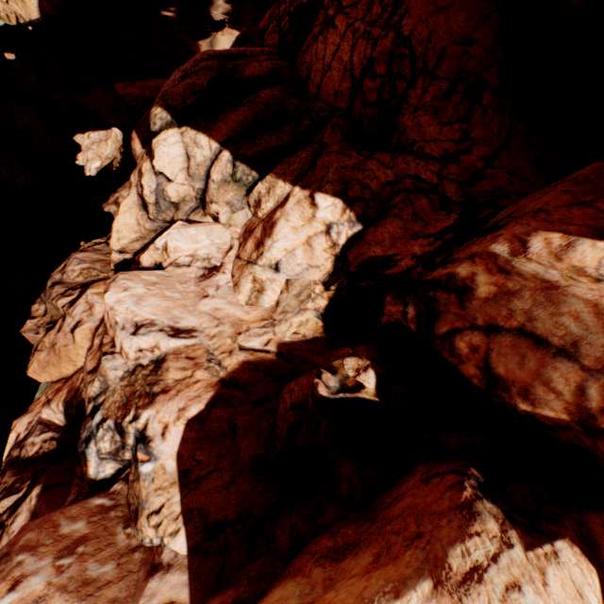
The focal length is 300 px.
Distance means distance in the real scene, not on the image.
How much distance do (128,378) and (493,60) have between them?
9.60m

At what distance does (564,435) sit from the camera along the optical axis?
113 inches

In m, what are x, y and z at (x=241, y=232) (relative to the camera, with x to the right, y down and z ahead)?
(-1.57, -1.79, 7.81)

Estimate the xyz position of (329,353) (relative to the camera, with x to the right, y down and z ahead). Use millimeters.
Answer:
(521, 963, 5652)

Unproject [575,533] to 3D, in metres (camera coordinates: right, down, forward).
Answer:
(2.33, 1.97, 2.57)

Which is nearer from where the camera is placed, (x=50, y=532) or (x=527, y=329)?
(x=527, y=329)

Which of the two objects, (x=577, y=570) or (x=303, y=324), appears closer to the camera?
(x=577, y=570)

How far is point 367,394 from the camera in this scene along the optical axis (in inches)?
177

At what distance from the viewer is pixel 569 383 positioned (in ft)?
9.39

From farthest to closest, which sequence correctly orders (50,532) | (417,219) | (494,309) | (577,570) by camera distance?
(417,219) > (50,532) > (494,309) > (577,570)

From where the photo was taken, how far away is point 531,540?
8.29 ft

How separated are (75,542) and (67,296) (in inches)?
279

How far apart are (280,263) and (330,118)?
3949mm

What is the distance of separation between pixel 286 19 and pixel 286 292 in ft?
25.4

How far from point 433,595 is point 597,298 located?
3.01 metres

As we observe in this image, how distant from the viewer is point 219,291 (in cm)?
660

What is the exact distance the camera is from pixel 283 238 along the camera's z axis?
6.59 metres

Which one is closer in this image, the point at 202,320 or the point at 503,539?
the point at 503,539

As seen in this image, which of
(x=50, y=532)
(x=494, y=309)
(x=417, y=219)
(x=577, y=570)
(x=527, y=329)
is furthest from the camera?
(x=417, y=219)

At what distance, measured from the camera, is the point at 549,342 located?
318 cm

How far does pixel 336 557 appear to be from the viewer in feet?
9.78

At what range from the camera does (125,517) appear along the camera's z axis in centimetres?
433

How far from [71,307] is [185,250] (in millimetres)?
4176
